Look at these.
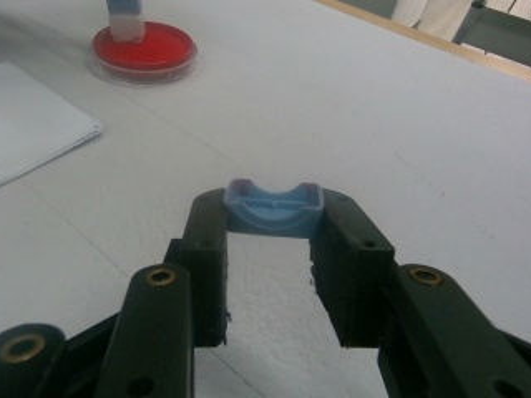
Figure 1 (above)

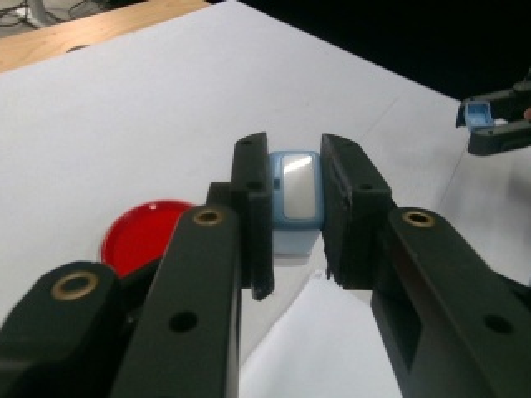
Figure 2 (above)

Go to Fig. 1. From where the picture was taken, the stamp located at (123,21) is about 25.4 centimetres away.
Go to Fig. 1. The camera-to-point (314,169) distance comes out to 22.2 centimetres.
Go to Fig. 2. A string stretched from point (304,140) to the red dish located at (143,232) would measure 17.8 centimetres.
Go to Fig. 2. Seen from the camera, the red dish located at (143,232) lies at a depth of 22.3 centimetres.
